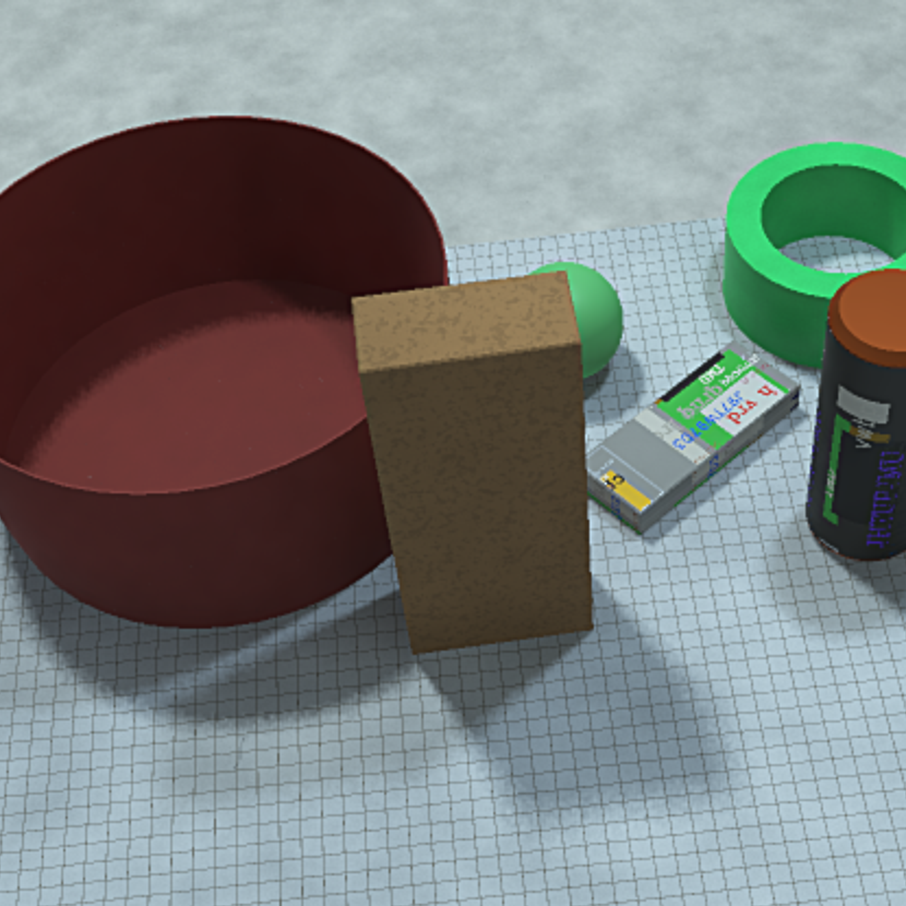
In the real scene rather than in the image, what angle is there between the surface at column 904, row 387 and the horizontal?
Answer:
Roughly 90°.
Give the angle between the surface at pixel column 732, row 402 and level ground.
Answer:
Roughly 0°.
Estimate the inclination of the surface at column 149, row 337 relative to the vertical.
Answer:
Roughly 90°.
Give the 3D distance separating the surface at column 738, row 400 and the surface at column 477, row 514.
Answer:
Roughly 18 cm.
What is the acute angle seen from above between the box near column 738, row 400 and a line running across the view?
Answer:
Roughly 42°.
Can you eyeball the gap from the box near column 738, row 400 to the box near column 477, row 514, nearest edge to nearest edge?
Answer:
Roughly 3 cm.
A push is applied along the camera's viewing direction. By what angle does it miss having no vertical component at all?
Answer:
Roughly 50°.
